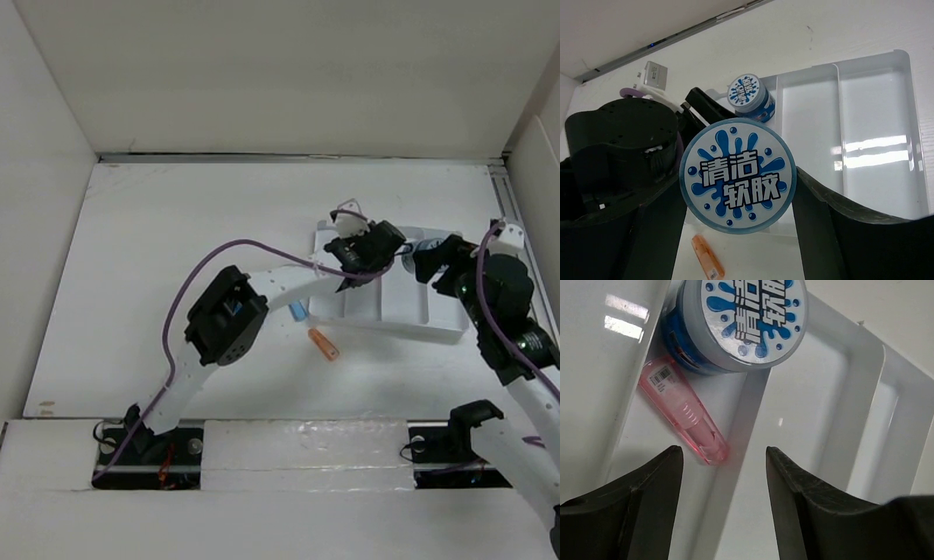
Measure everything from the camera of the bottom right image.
As the crow flies, the round jar near x=742, y=305 to the spot at pixel x=770, y=454 is 7.1 centimeters.
The z-distance from the camera to the round jar near x=742, y=305 is 12.8 centimeters.
Out of the spot at pixel x=770, y=454 and the spot at pixel x=812, y=309, the one further from the camera is the spot at pixel x=812, y=309.
Going straight from the spot at pixel x=651, y=342 to the spot at pixel x=812, y=309 covers 12.3 centimeters.
As far as I can tell, the spot at pixel x=638, y=285 is 16.9 centimeters from the camera.
